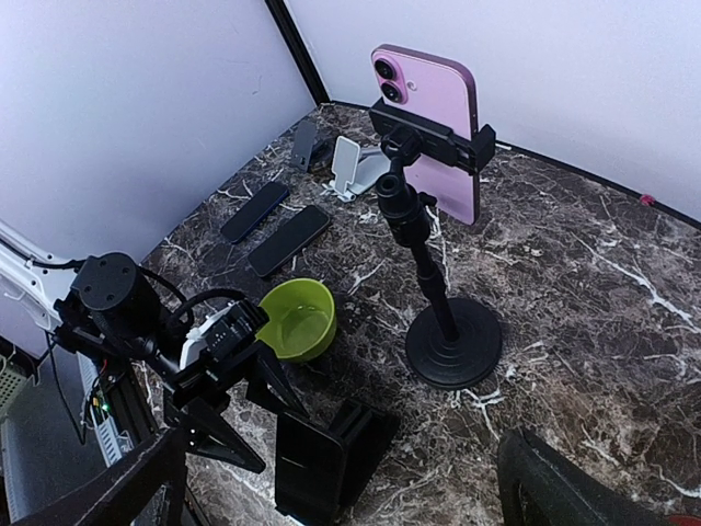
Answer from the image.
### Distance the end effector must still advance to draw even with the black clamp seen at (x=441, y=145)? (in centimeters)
16.7 cm.

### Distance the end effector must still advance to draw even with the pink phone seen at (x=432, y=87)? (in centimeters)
15.9 cm.

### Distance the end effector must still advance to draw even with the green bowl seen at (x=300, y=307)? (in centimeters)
36.3 cm.

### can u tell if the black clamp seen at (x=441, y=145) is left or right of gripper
Right.

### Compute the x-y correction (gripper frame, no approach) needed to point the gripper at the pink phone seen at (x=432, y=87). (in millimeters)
Right: 52 mm, up: 95 mm.

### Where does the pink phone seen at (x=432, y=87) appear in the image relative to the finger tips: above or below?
Above.

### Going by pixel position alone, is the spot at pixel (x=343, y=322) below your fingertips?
No.

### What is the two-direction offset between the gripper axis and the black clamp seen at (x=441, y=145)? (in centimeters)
Right: 6.2 cm, up: 5.9 cm.

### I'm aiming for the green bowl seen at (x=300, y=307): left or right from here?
Left.

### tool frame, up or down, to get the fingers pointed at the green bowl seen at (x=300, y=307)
Down.

